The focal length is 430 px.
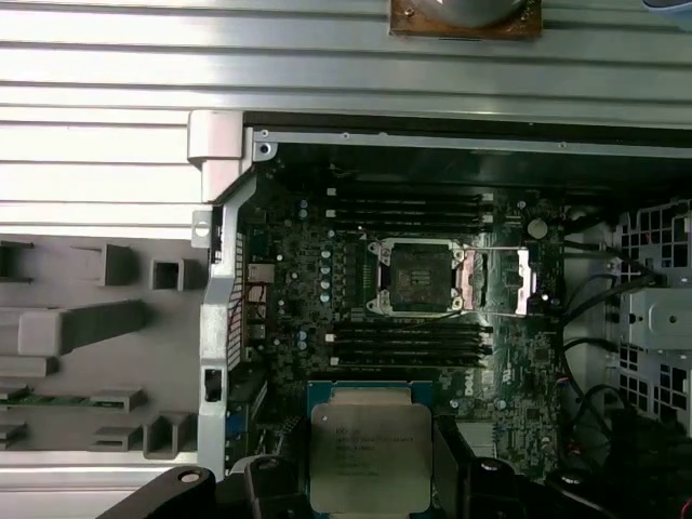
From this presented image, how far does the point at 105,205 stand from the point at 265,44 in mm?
229

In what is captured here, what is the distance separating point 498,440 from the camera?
1.358ft

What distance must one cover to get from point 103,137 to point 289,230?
8.33 inches

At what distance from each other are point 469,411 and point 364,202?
0.23 m

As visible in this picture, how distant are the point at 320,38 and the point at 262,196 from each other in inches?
8.47

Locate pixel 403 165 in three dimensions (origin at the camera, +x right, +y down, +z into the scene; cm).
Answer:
(4.7, -7.9, 34.3)

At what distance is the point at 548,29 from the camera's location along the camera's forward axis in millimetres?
443

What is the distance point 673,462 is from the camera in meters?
0.34

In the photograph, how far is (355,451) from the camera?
5.90 inches

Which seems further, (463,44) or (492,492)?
(463,44)

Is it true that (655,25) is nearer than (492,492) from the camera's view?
No

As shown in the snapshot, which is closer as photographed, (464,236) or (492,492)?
(492,492)

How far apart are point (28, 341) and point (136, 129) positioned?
0.782 ft

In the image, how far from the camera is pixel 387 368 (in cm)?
41.0

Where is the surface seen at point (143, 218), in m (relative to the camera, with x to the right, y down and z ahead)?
(-0.201, -0.046, 0.425)

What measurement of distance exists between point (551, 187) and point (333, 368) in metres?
0.28

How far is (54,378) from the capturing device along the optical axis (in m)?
0.41

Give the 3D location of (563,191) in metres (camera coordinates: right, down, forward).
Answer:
(0.217, -0.073, 0.422)

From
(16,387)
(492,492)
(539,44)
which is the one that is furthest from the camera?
(539,44)

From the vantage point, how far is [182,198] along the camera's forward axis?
1.399 ft

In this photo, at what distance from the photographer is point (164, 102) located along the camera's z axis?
1.404ft

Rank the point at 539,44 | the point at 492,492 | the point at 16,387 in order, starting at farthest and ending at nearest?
the point at 539,44, the point at 16,387, the point at 492,492

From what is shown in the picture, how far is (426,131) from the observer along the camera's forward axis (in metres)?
0.27
